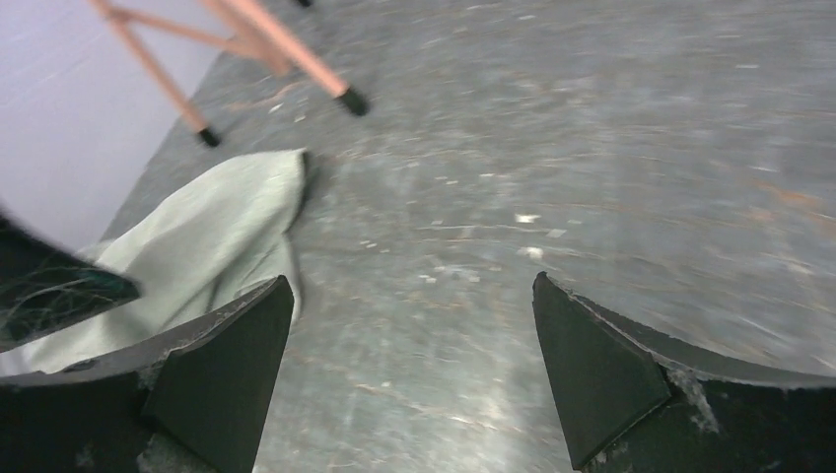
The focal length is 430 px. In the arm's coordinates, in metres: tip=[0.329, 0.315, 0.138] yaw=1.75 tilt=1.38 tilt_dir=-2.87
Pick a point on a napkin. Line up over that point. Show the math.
Napkin: pixel (211, 232)
Going straight down, the gripper lands at: (507, 353)
Error right in the image ≈ -0.230 m
Error up in the image ≈ 0.113 m
Image right, in the arm's axes = (cos(yaw), sin(yaw)) = (cos(1.75), sin(1.75)) = (-0.178, 0.984)
Image up, in the arm's axes = (-sin(yaw), cos(yaw)) = (-0.984, -0.178)
Move = error right × image right + error up × image up = -0.230 × (-0.178, 0.984) + 0.113 × (-0.984, -0.178) = (-0.070, -0.246) m
Target = tip + move = (0.329, 0.315) + (-0.070, -0.246) = (0.259, 0.069) m
Length of the move = √((-0.070)² + (-0.246)²) = 0.256 m
Lined up already (within 0.02 m)? 0.256 ≥ 0.02, so no
